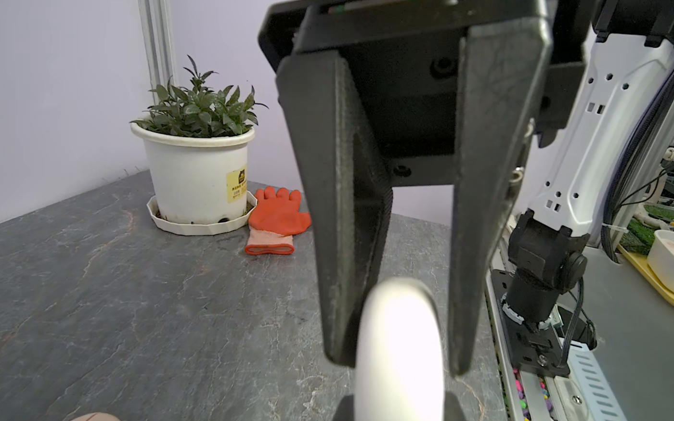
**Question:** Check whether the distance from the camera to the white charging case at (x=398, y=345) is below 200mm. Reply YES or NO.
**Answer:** YES

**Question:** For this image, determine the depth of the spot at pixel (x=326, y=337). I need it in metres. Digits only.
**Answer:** 0.081

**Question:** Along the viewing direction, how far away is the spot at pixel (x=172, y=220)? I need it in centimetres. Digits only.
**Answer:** 56.4

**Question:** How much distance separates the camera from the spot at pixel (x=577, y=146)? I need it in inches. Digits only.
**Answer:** 12.7

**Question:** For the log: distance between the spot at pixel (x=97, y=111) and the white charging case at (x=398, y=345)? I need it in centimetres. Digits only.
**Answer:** 79.0

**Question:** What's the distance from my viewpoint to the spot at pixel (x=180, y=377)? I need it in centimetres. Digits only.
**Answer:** 33.2

